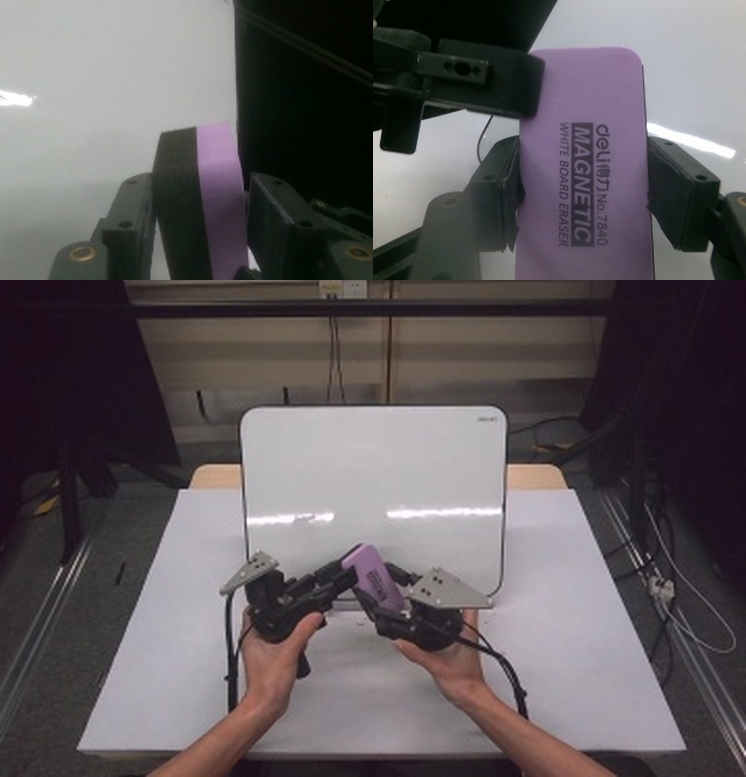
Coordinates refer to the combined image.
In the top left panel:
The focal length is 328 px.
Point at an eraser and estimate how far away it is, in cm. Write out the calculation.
Position in the image: (205, 226)
Edge pixels: (164, 247), (245, 241)
Size in pixels = sqrt((245 - 164)^2 + (247 - 241)^2) = 81 px
Real size: about 2.9 cm
Depth = focal length * real size / size in pixels = 328 * 2.9 / 81 = 11.7 cm
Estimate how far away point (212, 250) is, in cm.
11.5
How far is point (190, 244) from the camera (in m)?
0.115
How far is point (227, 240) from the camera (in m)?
0.114
